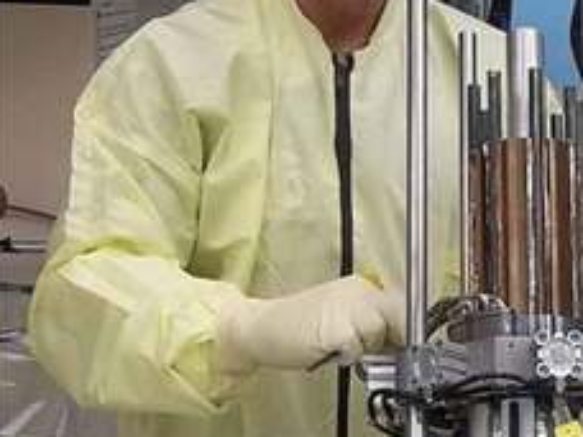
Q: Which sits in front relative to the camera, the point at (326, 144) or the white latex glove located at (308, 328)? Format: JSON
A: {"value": "white latex glove located at (308, 328)"}
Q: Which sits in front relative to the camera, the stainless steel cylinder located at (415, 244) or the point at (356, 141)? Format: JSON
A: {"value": "stainless steel cylinder located at (415, 244)"}
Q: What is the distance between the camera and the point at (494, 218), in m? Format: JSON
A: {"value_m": 2.95}
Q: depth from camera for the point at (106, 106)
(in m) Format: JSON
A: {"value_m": 3.27}
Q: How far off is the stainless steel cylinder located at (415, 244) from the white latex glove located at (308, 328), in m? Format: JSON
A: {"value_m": 0.14}
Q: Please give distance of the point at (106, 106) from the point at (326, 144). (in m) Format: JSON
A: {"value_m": 0.25}
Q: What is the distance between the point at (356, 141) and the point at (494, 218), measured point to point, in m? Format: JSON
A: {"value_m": 0.46}
